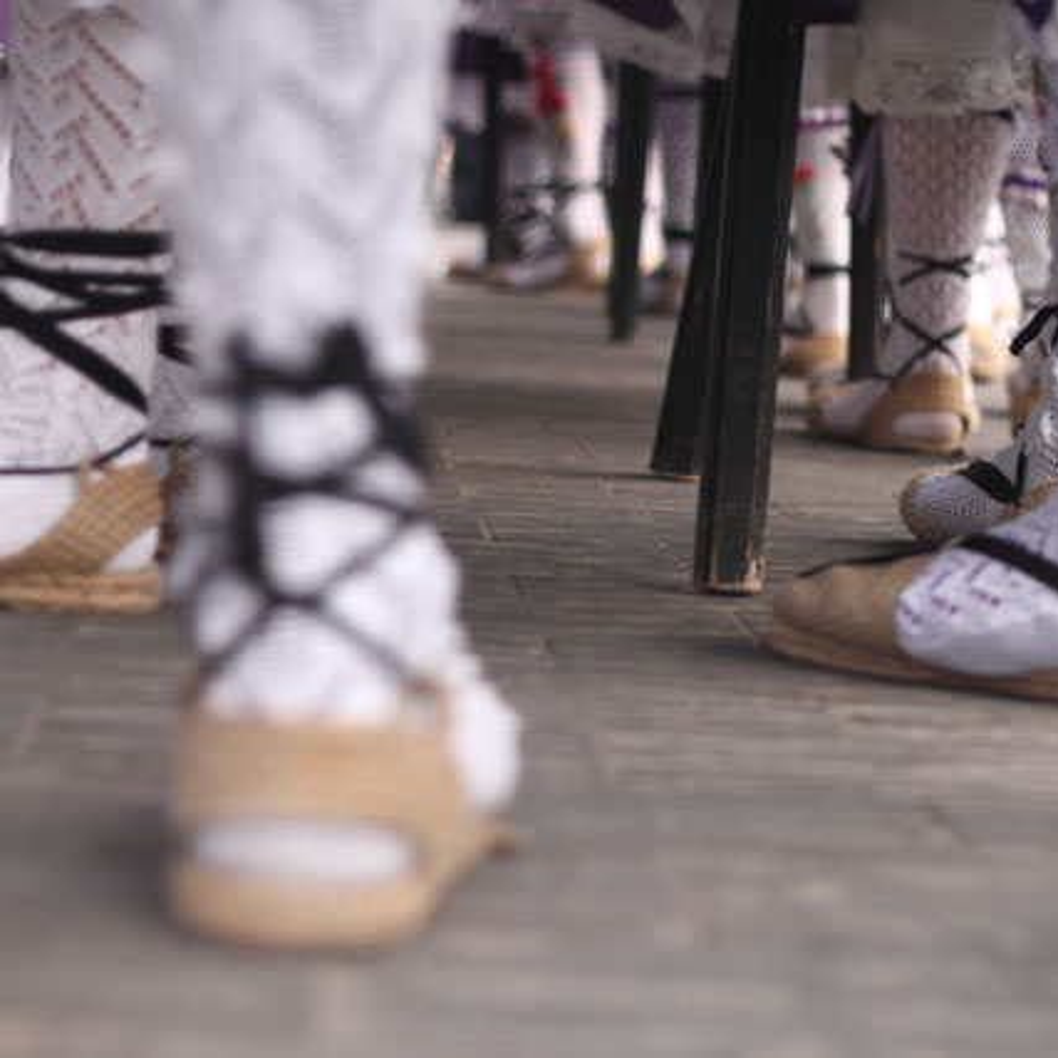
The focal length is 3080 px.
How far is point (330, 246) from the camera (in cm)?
118.0
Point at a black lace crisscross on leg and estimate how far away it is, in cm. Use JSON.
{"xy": [328, 484], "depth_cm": 117.9}
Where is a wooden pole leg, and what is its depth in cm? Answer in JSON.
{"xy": [695, 308], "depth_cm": 221.8}
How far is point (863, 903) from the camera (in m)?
1.22
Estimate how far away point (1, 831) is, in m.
1.24
